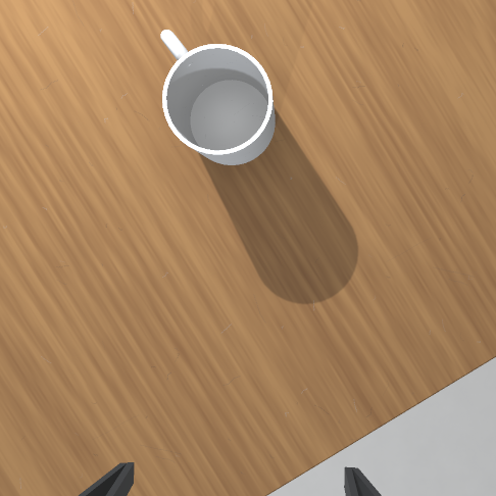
> For a straight-on approach to the mug at (218, 101), what lateral and vertical repositioning does the gripper need first, in inches? Answer in a sentence.
Pointing the fingers straight at the mug at (218, 101) calls for a shift of 2.0 inches left and 6.2 inches up.
> the spot at pixel (190, 1) relative to the jaws, all three axes please
Measure in inches. Answer in a sentence.
For the jaws to reach the spot at pixel (190, 1), they need to travel 3.0 inches left, 9.7 inches up and 13.9 inches forward.
> Side of the spot at pixel (337, 446) with respect to the end effector: left or right? Answer in a sentence.
From the hand's current position, the spot at pixel (337, 446) is to the right.
